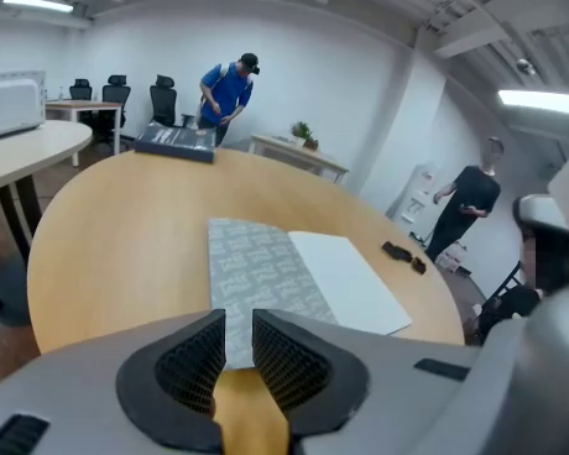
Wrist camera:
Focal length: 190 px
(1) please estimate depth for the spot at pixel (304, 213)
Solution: Judging by eye, the spot at pixel (304, 213) is 46.8 centimeters from the camera.
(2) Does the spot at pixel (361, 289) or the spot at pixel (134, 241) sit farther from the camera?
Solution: As for the spot at pixel (361, 289) and the spot at pixel (134, 241), the farther away is the spot at pixel (361, 289).
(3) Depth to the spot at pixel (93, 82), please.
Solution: The picture puts the spot at pixel (93, 82) at a depth of 184.8 centimeters.
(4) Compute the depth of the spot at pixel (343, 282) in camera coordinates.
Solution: Looking through the camera, the spot at pixel (343, 282) is about 28.6 centimeters away.
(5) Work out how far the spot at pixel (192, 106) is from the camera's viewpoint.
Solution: Seen from the camera, the spot at pixel (192, 106) lies at a depth of 232.5 centimeters.
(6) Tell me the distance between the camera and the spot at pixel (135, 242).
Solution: Looking through the camera, the spot at pixel (135, 242) is about 19.1 centimeters away.
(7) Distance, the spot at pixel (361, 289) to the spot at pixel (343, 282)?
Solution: Taking depth into account, the spot at pixel (361, 289) and the spot at pixel (343, 282) are 3.4 centimeters apart.
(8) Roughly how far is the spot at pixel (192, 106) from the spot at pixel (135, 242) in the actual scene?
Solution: The distance separating the spot at pixel (192, 106) and the spot at pixel (135, 242) is roughly 309.3 centimeters.
